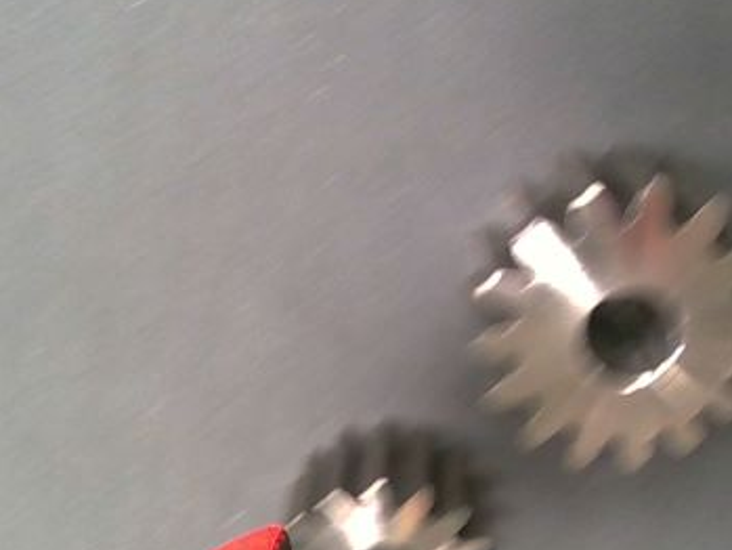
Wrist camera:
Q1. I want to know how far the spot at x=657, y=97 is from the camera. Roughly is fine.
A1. Roughly 14 cm.

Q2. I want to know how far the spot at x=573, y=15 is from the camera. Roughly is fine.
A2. Roughly 14 cm.

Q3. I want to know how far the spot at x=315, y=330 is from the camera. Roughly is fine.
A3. Roughly 17 cm.

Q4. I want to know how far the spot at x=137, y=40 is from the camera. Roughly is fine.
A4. Roughly 15 cm.

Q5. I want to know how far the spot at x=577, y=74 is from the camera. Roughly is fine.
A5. Roughly 14 cm.

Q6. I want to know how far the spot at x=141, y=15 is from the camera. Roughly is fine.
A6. Roughly 15 cm.

